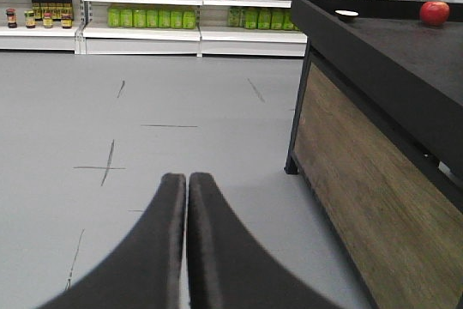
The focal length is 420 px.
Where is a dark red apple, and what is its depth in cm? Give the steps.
Location: (435, 12)
Edge pixels: (434, 2), (434, 25)
Size in the image = 25 - 2 = 23 px
True size: about 7.5 cm
Depth = focal length * true size / size in the image = 420 * 7.5 / 23 = 137.0 cm
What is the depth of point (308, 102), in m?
1.625
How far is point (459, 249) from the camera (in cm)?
78.3
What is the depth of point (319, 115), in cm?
152.5
